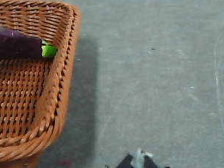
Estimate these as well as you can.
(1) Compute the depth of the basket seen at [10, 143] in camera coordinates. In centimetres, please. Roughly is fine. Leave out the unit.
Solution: 22
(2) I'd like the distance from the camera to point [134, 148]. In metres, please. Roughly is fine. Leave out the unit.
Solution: 0.31
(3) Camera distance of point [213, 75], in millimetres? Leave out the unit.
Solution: 431
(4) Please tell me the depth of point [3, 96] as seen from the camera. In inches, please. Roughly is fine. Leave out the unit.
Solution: 14
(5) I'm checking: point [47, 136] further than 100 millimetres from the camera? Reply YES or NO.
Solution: YES
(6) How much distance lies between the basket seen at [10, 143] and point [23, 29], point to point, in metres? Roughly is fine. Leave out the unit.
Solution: 0.25
